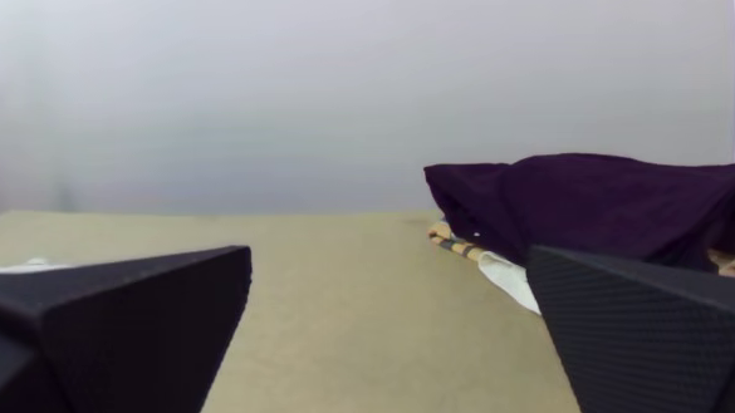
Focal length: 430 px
[request] Tell me if pixel (577, 181) is farther away than pixel (357, 183).
A) Yes B) No
[reply] B) No
[request] Where along the depth axis is pixel (647, 316), counting from the camera? Round it.
[reply] 6cm
[request] How much distance separates the camera from pixel (93, 196)?
A) 77cm B) 115cm C) 35cm D) 52cm
[reply] A) 77cm
[request] Is it pixel (485, 291) or pixel (525, 321) that's farther from the camera?
A) pixel (525, 321) B) pixel (485, 291)
[reply] B) pixel (485, 291)
[request] how far away is pixel (179, 118) from the camera in this shot
A) 68cm B) 32cm
[reply] A) 68cm
